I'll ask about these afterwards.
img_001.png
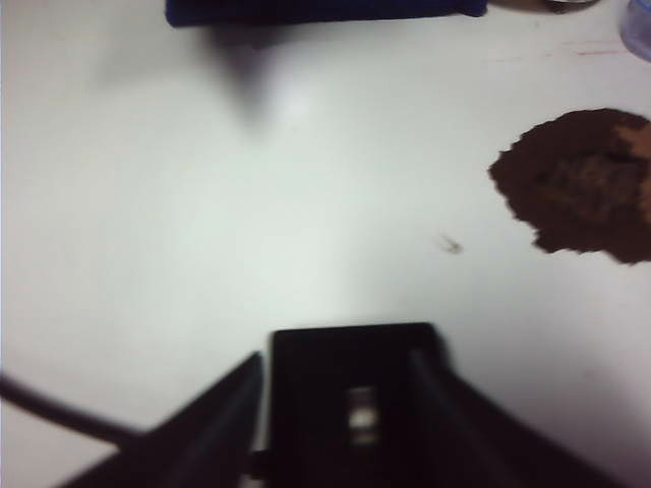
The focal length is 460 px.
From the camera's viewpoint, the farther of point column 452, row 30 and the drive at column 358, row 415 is point column 452, row 30.
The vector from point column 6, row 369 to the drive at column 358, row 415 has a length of 0.122 m.
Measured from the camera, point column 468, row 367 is 0.149 m away.
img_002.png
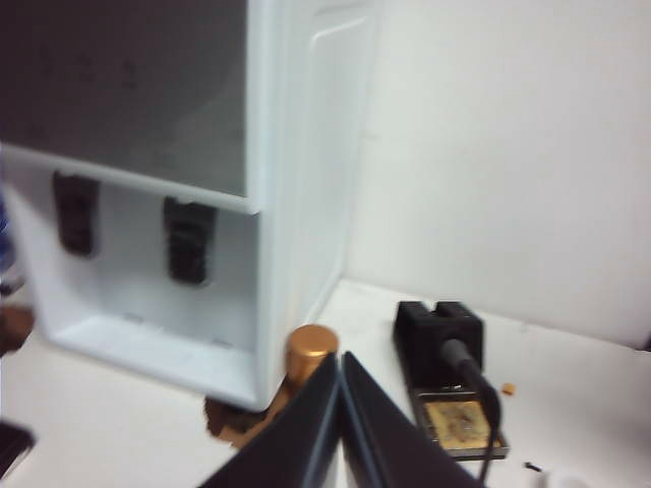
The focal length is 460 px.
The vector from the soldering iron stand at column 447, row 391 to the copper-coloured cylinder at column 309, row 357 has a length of 0.144 m.
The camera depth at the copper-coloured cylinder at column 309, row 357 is 0.408 m.
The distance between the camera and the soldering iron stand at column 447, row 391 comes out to 0.445 m.
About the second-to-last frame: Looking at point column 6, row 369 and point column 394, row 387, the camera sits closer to point column 394, row 387.
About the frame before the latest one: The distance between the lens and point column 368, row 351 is 0.136 m.
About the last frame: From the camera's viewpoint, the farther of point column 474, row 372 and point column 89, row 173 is point column 474, row 372.
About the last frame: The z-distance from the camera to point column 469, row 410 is 0.430 m.
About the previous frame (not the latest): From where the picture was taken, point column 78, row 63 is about 0.266 m away.
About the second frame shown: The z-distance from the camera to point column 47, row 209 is 0.401 m.
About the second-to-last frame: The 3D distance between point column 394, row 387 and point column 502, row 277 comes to 0.065 m.
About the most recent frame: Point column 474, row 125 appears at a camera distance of 0.488 m.
